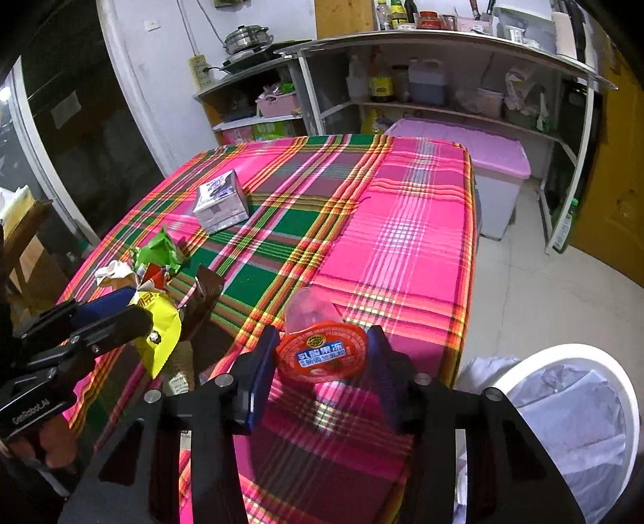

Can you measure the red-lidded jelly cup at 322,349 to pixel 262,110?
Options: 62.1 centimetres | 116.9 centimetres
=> 116.9 centimetres
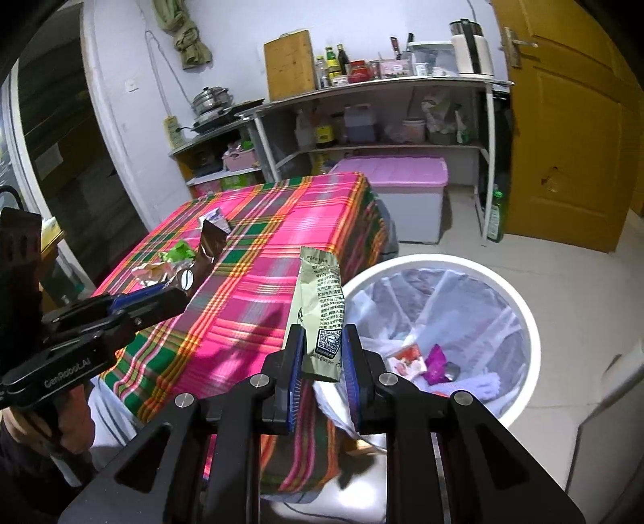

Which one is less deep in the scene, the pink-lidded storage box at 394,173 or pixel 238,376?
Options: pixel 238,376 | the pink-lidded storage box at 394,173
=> pixel 238,376
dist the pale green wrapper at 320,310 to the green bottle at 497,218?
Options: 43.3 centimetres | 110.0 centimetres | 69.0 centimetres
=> 110.0 centimetres
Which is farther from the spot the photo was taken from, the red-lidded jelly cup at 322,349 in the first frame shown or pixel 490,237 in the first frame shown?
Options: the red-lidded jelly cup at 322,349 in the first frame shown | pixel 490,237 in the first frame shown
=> pixel 490,237 in the first frame shown
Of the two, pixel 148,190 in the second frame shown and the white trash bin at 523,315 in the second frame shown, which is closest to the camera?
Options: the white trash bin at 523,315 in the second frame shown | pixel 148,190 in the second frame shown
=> the white trash bin at 523,315 in the second frame shown
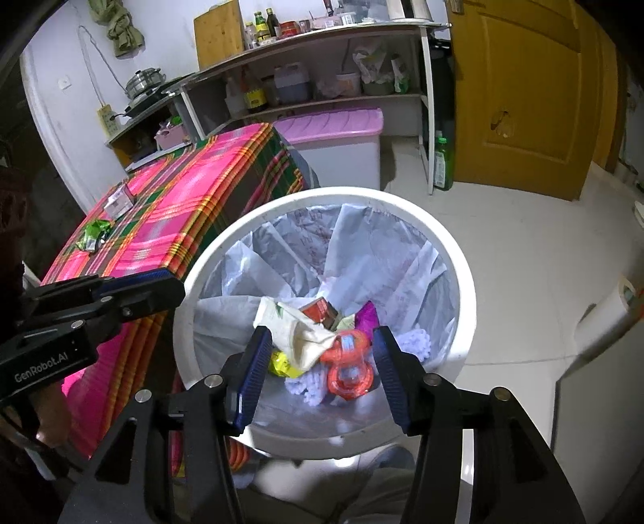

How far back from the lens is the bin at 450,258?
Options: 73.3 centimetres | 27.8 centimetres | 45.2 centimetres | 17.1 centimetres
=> 17.1 centimetres
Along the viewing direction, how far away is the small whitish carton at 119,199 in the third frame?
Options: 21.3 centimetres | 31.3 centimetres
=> 31.3 centimetres
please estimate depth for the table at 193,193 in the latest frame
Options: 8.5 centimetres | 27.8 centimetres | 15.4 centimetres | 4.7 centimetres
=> 27.8 centimetres
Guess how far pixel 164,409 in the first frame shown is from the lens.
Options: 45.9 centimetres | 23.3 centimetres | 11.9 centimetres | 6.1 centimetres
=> 6.1 centimetres
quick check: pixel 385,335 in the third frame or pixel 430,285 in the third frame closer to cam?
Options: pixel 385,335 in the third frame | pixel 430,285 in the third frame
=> pixel 385,335 in the third frame
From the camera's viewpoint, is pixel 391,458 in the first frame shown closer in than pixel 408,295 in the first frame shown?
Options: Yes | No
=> Yes
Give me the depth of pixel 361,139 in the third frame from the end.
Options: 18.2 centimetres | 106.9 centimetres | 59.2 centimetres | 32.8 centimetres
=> 32.8 centimetres
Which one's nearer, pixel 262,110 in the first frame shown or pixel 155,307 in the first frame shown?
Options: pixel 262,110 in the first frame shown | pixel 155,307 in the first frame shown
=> pixel 155,307 in the first frame shown
